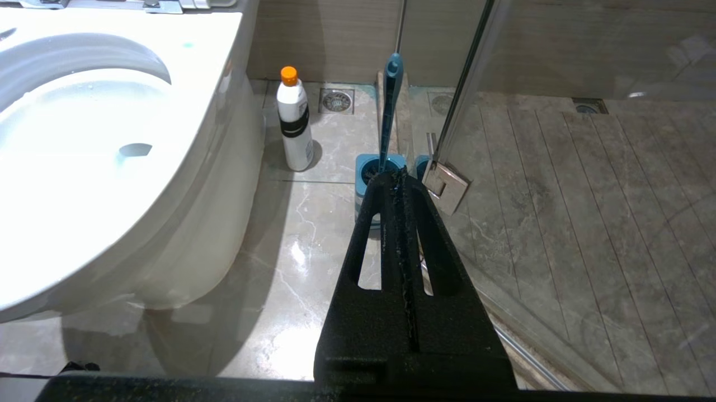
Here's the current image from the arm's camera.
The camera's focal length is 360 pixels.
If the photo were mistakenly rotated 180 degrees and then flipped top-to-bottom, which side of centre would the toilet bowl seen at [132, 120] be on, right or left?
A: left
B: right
B
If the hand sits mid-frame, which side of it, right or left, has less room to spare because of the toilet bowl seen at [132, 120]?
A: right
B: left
B
